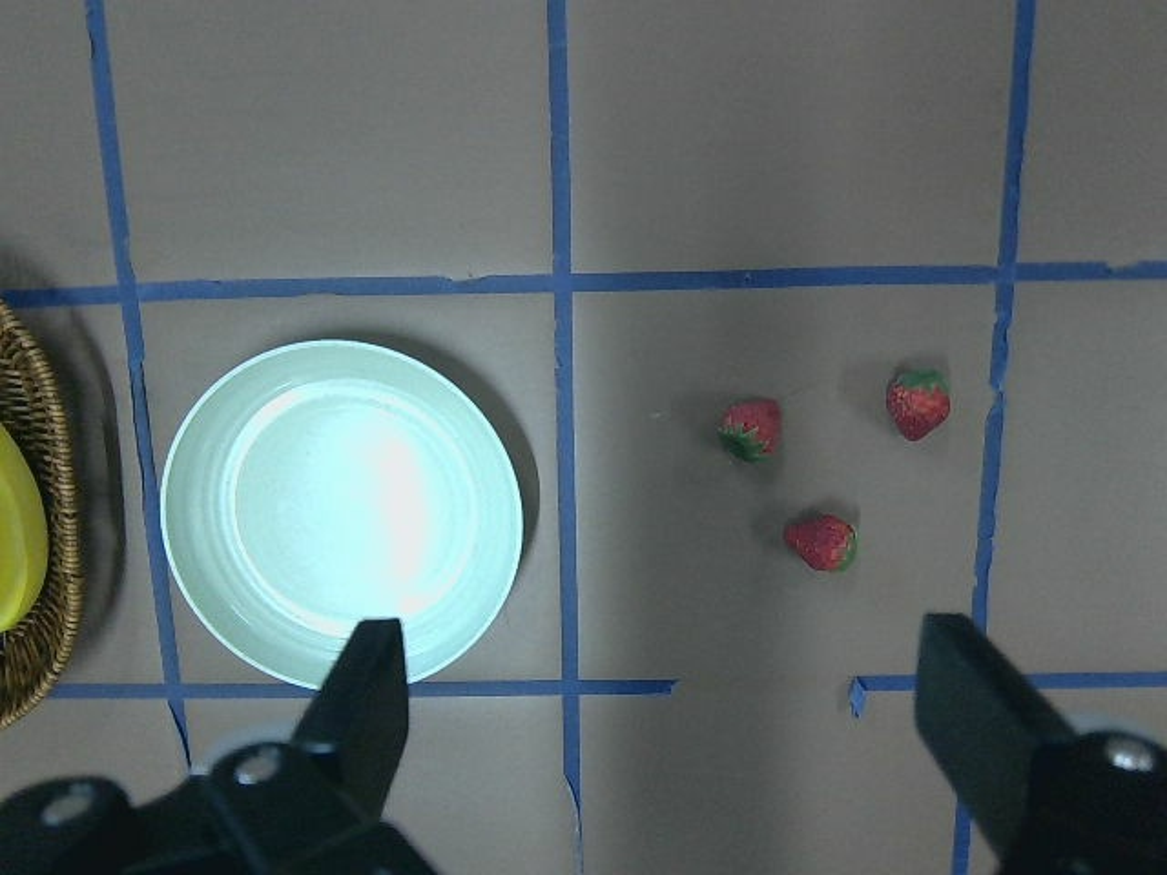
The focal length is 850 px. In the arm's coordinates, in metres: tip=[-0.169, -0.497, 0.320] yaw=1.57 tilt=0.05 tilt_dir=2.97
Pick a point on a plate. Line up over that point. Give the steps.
Plate: at (341, 491)
Going straight down, the gripper lands at: (628, 411)
Gap right in the image ~ -0.161 m
Gap up in the image ~ -0.042 m
Image right, in the arm's axes = (cos(yaw), sin(yaw)) = (cos(1.57), sin(1.57)) = (0.001, 1.000)
Image up, in the arm's axes = (-sin(yaw), cos(yaw)) = (-1.000, 0.001)
Move = gap right * image right + gap up * image up = -0.161 * (0.001, 1.000) + (-0.042) * (-1.000, 0.001) = (0.042, -0.161) m
New position = tip + move = (-0.169, -0.497) + (0.042, -0.161) = (-0.127, -0.658) m
Distance to move = sqrt(0.042**2 + (-0.161)**2) = 0.166 m
Lined up before moving (within 0.02 m)? 0.166 >= 0.02, so no
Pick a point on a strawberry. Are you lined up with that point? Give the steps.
Strawberry: at (918, 392)
Going straight down, the gripper lands at: (628, 411)
Gap right in the image ~ 0.150 m
Gap up in the image ~ 0.010 m
Image right, in the arm's axes = (cos(yaw), sin(yaw)) = (cos(1.57), sin(1.57)) = (0.001, 1.000)
Image up, in the arm's axes = (-sin(yaw), cos(yaw)) = (-1.000, 0.001)
Move = gap right * image right + gap up * image up = 0.150 * (0.001, 1.000) + 0.010 * (-1.000, 0.001) = (-0.010, 0.150) m
New position = tip + move = (-0.169, -0.497) + (-0.010, 0.150) = (-0.179, -0.347) m
Distance to move = sqrt((-0.010)**2 + 0.150**2) = 0.150 m
Lined up (within 0.02 m)? 0.150 >= 0.02, so no
